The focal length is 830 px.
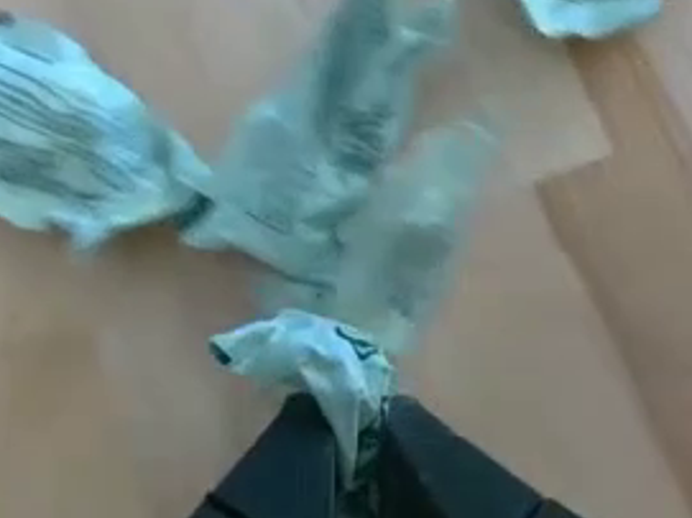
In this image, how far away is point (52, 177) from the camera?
131 mm

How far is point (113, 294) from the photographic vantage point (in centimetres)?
13.4

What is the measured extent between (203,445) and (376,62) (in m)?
0.06

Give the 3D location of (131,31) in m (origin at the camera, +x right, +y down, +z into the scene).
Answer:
(-0.037, -0.039, 0.142)

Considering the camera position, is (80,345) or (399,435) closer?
(399,435)

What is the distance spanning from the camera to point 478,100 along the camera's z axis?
134 mm

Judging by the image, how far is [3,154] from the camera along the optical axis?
0.437ft

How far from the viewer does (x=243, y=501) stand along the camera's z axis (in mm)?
74

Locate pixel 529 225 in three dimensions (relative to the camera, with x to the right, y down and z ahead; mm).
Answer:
(28, -5, 129)

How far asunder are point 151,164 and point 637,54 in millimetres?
77

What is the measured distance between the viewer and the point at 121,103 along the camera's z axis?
0.13 meters

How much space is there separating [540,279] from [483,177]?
1.8 cm

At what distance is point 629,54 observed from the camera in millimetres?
133

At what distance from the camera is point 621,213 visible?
128 millimetres

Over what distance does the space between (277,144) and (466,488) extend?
0.06 metres

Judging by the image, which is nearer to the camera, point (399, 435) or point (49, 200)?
point (399, 435)

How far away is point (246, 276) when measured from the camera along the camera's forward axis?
132 mm

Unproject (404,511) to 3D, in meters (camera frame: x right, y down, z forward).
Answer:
(0.006, 0.027, 0.087)

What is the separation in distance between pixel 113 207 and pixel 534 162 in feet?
0.21
